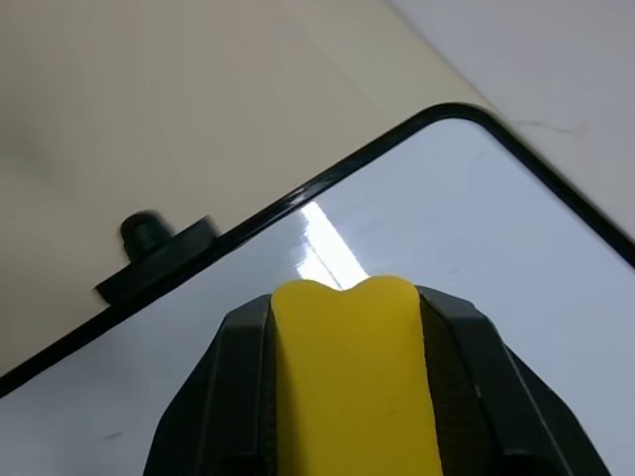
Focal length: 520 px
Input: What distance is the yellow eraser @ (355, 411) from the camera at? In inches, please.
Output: 3.4 inches
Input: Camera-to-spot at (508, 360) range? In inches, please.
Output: 2.9 inches
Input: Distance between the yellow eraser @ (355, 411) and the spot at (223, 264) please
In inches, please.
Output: 2.2 inches
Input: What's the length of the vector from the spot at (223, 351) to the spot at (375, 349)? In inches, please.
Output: 1.1 inches
